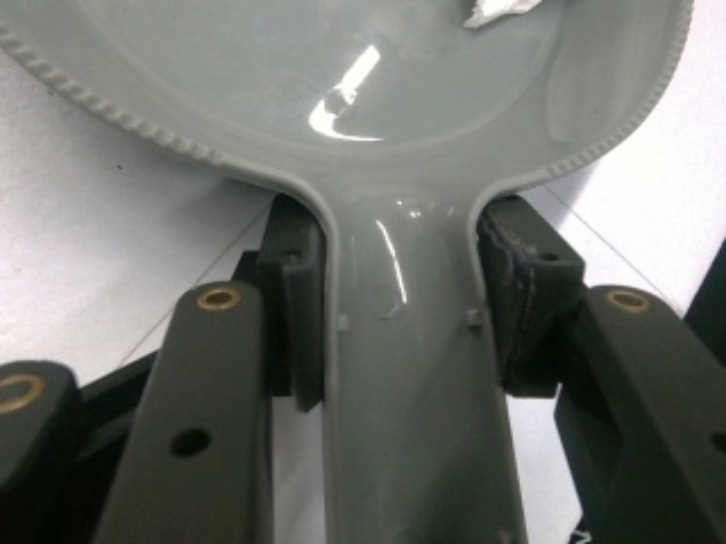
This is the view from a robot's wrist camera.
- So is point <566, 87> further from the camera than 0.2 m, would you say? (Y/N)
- N
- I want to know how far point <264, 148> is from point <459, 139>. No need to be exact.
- Roughly 0.05 m in a straight line.
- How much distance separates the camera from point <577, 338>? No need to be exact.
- The camera is 0.08 m from point <577, 338>.
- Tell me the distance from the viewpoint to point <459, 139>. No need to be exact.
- 0.12 m.
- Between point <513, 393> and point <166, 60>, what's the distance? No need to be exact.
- 0.10 m
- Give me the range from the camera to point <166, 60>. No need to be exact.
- Looks like 0.10 m.
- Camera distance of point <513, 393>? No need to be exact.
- I'd say 0.09 m.
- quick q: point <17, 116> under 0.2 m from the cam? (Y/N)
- Y
